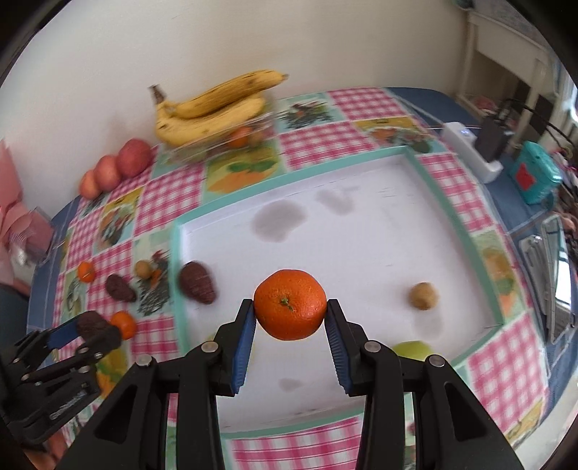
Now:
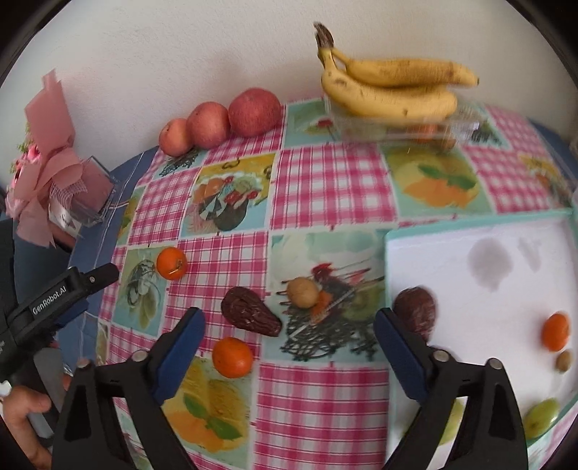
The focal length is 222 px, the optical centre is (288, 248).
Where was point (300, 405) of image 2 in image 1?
[148, 348]
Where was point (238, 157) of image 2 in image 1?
[125, 193]
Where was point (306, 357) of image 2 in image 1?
[149, 312]
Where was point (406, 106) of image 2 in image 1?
[206, 126]
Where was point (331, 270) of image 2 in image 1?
[161, 254]
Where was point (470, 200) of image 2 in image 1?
[265, 178]
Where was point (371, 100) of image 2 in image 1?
[181, 132]
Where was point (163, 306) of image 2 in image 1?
[85, 303]
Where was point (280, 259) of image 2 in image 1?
[137, 254]
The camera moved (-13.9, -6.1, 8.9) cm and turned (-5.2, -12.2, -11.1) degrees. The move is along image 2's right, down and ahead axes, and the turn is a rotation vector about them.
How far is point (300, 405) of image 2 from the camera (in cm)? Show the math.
Match in image 1: (148, 348)
Lens distortion: too large to triangulate
Depth ≈ 14.8 cm
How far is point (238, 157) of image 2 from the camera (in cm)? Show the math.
Match in image 1: (125, 193)
Lens distortion: too large to triangulate
Depth ≈ 28.4 cm
